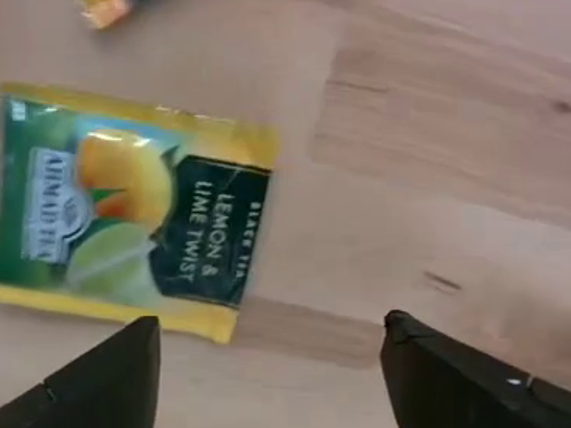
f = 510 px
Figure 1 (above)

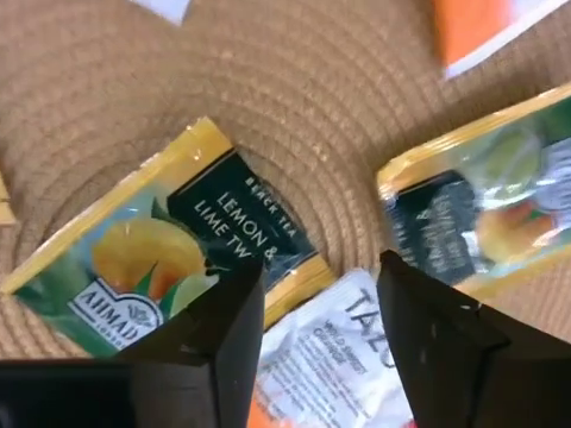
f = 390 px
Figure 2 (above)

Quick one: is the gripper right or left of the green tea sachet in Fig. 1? right
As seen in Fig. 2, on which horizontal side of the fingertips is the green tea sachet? right
